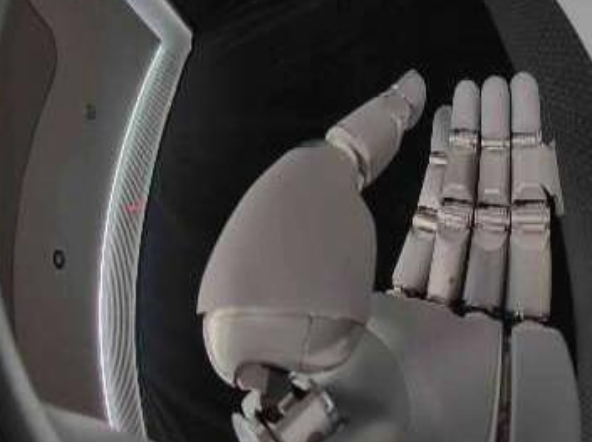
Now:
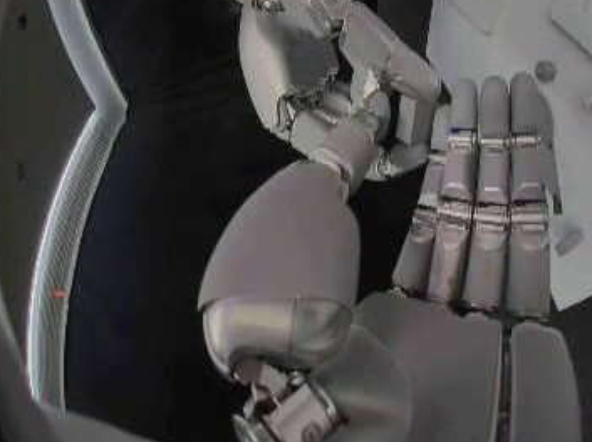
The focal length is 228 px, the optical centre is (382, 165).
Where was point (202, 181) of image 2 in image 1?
[269, 81]
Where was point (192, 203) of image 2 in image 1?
[261, 101]
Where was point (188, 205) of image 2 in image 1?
[257, 103]
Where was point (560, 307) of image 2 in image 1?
out of view
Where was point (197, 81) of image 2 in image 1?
out of view
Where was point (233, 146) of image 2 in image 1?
[299, 45]
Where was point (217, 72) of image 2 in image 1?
out of view
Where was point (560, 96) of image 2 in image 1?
out of view
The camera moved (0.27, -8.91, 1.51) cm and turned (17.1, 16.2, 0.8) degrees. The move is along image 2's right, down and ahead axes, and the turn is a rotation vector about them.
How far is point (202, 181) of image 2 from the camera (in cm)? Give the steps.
In image 1: (269, 81)
Lens distortion: too large to triangulate
Depth by eye ~ 78.6 cm
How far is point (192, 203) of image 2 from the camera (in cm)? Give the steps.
In image 1: (261, 101)
Lens distortion: too large to triangulate
Depth by eye ~ 72.8 cm
